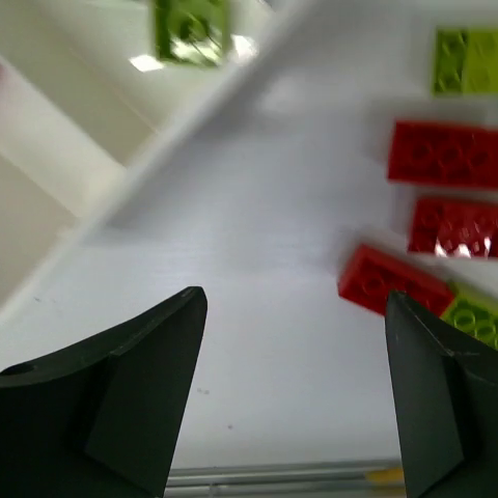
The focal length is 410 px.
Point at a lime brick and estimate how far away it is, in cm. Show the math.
Position in the image: (478, 59)
Endpoints: (483, 28), (483, 92)
Apparent size = 92 - 28 = 64 px
Real size ≈ 2.9 cm
Distance = focal length × real size / apparent size = 410 × 2.9 / 64 = 18.6 cm
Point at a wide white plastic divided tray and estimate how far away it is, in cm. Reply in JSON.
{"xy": [78, 104], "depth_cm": 17.4}
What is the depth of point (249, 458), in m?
0.34
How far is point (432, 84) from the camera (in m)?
0.20
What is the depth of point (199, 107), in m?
0.14
